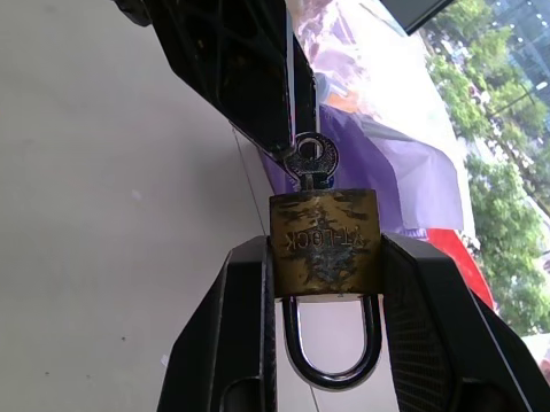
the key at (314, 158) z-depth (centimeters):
10.8
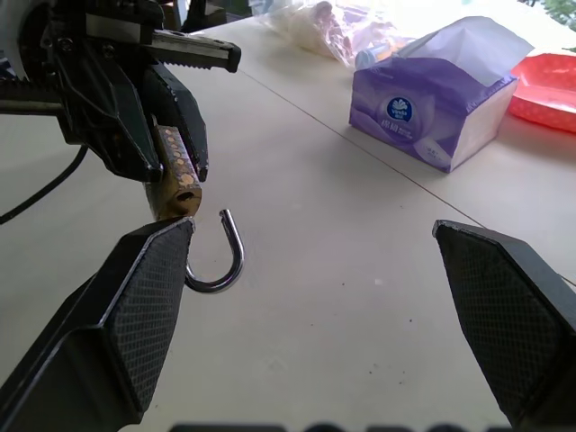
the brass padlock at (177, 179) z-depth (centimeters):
11.5
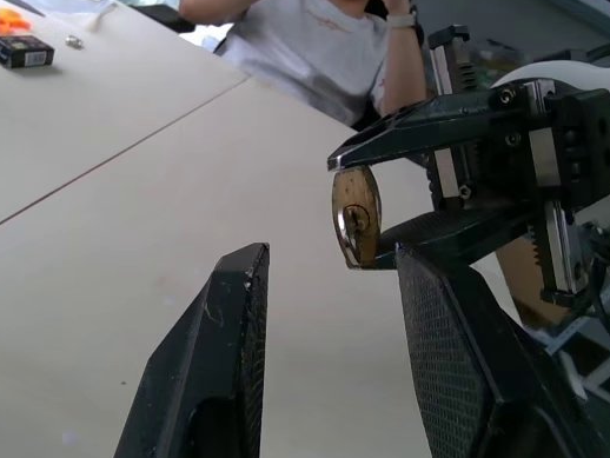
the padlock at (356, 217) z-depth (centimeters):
11.7
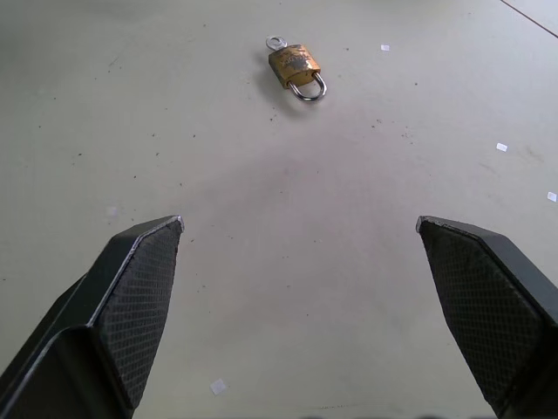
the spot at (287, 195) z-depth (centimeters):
17.3
